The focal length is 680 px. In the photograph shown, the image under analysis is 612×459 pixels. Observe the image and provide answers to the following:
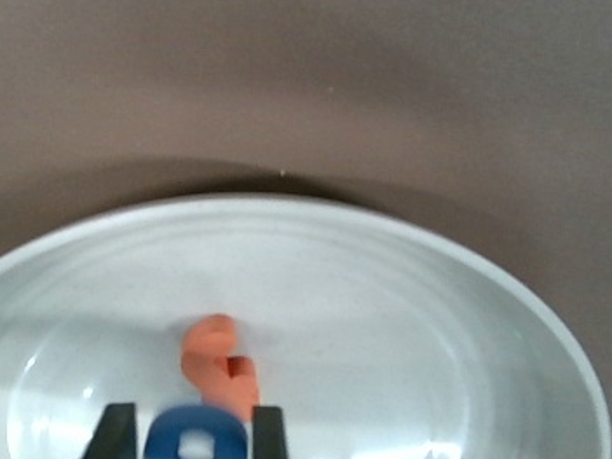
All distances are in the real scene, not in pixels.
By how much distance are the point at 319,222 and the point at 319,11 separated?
0.047 m

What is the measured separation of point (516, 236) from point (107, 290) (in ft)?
0.345

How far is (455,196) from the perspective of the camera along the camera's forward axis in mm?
170

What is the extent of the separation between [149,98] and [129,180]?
0.84 inches

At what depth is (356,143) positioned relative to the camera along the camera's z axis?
160mm

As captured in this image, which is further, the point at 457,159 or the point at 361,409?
the point at 361,409

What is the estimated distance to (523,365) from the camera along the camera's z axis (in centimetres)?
18.5

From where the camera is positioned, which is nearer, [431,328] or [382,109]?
[382,109]

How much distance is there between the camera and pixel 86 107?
5.82 inches

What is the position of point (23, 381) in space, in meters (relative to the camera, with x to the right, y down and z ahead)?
(-0.077, 0.042, 0.180)

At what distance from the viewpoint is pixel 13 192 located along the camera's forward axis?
0.157m

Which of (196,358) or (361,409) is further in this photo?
(361,409)

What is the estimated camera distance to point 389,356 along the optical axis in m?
0.190

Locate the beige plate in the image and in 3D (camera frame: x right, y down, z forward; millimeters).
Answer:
[515, 356], at (54, 33, 184)

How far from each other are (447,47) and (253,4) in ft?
0.143

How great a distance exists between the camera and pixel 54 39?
139mm

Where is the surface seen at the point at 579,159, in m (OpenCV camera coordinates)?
(0.065, -0.017, 0.168)

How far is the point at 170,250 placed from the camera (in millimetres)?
163
